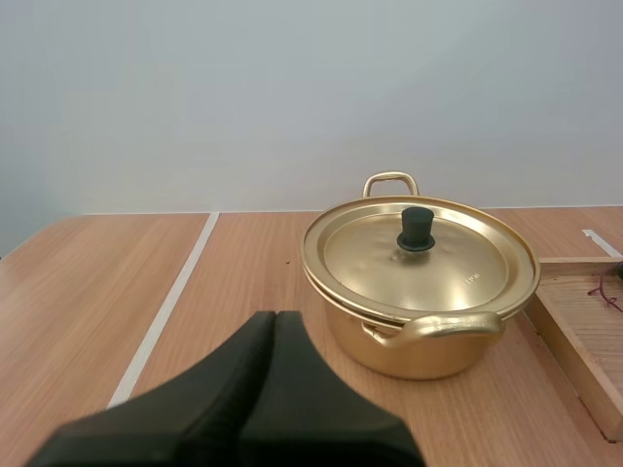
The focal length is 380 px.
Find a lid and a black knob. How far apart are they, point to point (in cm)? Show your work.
Lid: at (401, 258), depth ~ 26.8 cm
Black knob: at (416, 238), depth ~ 27.3 cm
Difference in the image plane ~ 1.8 cm
Depth difference = 27.3 - 26.8 = 0.5 cm
Straight-line distance = sqrt(difference in the image plane**2 + depth difference**2) = sqrt(1.8**2 + 0.5**2) = 1.9 cm
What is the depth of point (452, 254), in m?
0.272
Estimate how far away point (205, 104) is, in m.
0.436
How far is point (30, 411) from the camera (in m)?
0.255
